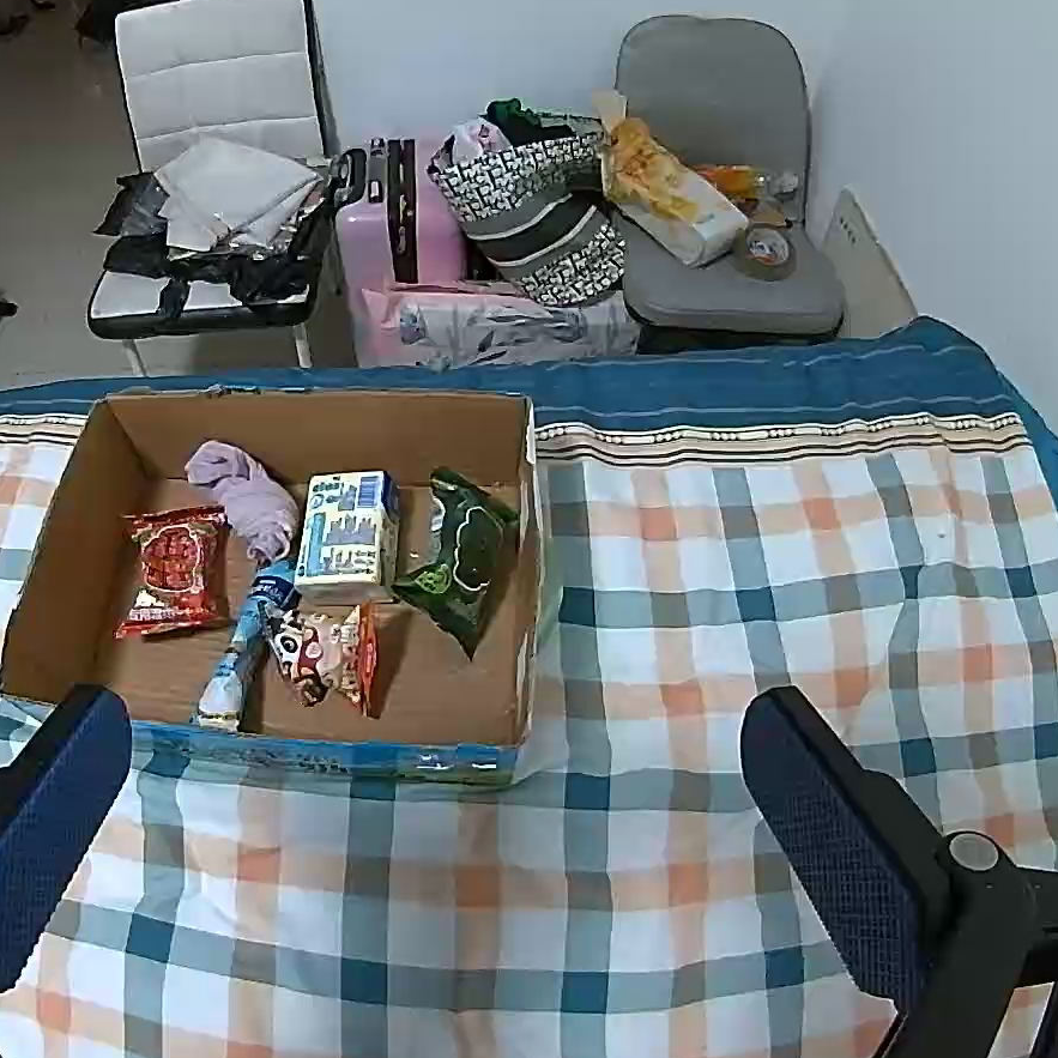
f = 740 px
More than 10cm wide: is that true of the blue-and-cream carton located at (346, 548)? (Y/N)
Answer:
N
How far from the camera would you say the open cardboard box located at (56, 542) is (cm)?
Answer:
48.3
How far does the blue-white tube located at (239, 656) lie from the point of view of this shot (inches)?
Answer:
19.5
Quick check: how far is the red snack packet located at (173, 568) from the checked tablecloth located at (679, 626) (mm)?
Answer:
382
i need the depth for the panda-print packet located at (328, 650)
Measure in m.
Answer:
0.470
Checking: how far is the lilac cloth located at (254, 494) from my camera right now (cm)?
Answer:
55.7
